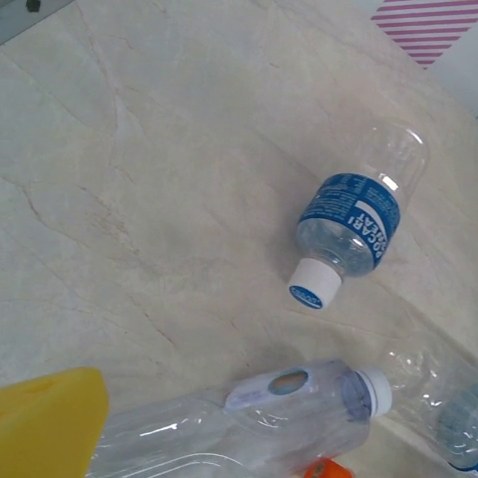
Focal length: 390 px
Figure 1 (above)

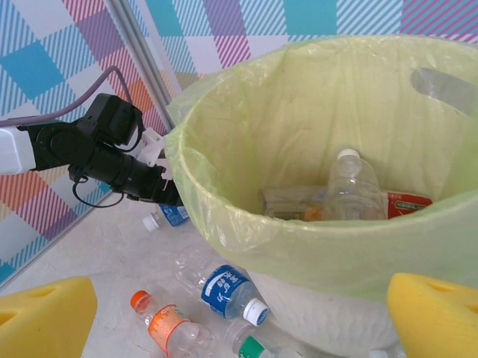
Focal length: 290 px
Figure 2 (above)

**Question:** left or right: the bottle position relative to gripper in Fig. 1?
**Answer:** right

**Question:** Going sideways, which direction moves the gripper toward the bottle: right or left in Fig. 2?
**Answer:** right

